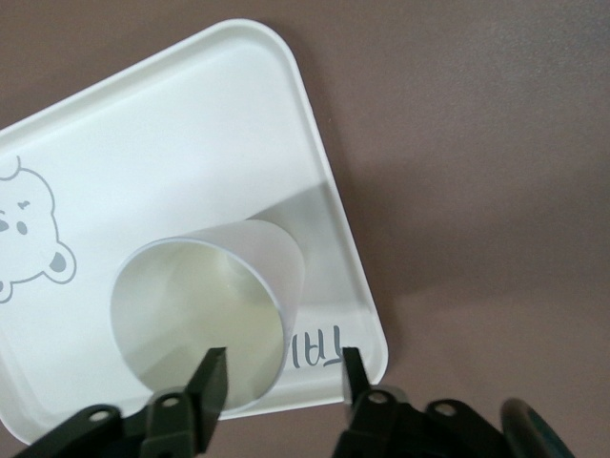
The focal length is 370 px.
Query: Would you say the point at (82,23) is behind the point at (408,18), depth-wise, from the camera's view? Reply YES or NO.
Result: YES
Query: Check which of the tray seen at (191,143) and the point at (535,160) is farther from the camera.
Result: It would be the tray seen at (191,143).
Query: Depth estimate for the point at (368,391), please. (in m)
Result: I'd estimate 0.119 meters.
Query: Is the point at (412,357) farther from the camera than the point at (572,144)? Reply YES or NO.
Result: YES
Query: Camera-to-cup seen at (196,320) range in m?
Result: It's 0.194 meters away.
